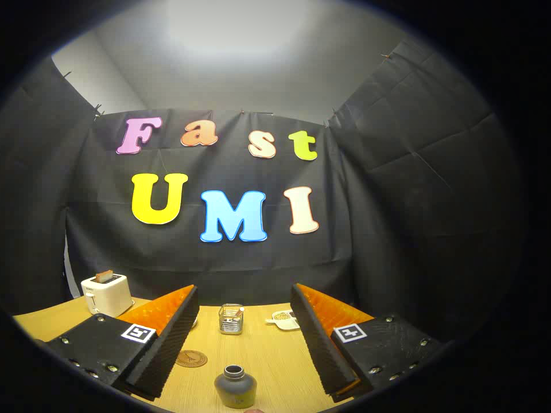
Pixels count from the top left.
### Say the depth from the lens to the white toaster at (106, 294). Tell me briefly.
Around 37.0 centimetres.

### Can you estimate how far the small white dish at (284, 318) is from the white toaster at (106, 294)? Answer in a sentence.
They're about 63.6 centimetres apart.

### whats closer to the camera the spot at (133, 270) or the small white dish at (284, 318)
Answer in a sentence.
The small white dish at (284, 318) is the nearer one.

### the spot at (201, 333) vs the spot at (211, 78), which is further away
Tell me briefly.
The spot at (211, 78), I'd say.

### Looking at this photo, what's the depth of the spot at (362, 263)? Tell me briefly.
Somewhere near 79.0 centimetres.

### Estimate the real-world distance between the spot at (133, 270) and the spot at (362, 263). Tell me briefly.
Roughly 114.1 centimetres.

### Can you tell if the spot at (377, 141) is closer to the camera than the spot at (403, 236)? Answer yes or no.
no

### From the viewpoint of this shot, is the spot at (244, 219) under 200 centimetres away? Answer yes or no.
yes

